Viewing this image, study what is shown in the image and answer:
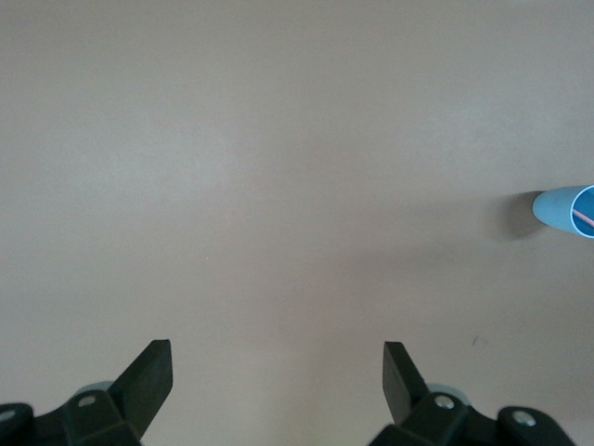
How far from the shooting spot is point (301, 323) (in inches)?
25.05

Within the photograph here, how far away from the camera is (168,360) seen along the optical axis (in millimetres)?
149

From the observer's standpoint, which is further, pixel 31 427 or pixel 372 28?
pixel 372 28

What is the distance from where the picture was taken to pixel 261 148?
0.60m

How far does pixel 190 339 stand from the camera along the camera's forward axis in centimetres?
63.8

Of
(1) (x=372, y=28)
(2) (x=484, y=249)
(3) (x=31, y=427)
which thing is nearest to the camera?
(3) (x=31, y=427)

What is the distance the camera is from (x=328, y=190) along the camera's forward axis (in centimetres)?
60.8

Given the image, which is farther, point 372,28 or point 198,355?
point 198,355

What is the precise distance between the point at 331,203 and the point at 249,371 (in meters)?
0.33

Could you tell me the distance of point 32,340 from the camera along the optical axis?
25.03 inches

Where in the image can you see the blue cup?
(560, 208)

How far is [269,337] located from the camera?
63.9 cm

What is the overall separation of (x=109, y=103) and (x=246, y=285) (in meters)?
0.38

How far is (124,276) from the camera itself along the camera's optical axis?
0.62 metres

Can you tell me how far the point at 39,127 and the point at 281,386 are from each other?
1.994 ft

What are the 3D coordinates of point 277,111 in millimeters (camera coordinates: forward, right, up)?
(592, -38, 189)

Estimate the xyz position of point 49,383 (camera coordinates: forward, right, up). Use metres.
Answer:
(0.646, -0.453, -0.283)

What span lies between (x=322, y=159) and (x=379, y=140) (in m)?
0.10

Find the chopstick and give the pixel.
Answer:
[584,216]
